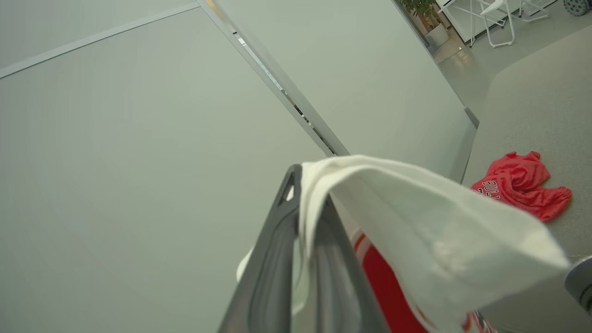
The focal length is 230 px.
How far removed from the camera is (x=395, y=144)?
90.9cm

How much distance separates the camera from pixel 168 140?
52.3cm

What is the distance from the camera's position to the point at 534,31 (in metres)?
2.000

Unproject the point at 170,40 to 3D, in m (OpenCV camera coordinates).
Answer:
(-0.317, -0.342, 0.553)

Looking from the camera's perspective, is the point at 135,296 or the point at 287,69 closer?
the point at 135,296

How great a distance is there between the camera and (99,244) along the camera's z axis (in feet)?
1.408

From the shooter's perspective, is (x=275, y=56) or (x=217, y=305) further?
(x=275, y=56)

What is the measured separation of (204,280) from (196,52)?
1.881ft

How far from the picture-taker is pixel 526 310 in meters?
0.441

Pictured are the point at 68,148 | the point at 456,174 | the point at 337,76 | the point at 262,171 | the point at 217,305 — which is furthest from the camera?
the point at 456,174

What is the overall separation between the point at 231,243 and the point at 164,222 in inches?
6.29

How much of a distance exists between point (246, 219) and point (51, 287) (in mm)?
394

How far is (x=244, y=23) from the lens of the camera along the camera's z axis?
666mm

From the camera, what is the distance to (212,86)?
0.595m

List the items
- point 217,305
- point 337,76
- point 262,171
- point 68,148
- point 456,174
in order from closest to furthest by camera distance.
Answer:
point 68,148 < point 217,305 < point 262,171 < point 337,76 < point 456,174

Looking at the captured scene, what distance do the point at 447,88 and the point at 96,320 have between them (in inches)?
64.30

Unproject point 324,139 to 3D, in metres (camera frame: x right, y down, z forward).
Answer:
(0.096, -0.123, 0.762)

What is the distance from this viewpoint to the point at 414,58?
3.605ft

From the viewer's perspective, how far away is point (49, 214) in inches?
15.53

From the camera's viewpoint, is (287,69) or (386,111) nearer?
(287,69)

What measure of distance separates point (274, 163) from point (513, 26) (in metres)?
3.421

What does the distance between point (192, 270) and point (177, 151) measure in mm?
277

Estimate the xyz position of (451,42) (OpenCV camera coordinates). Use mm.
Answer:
(2342, -2024, 3297)
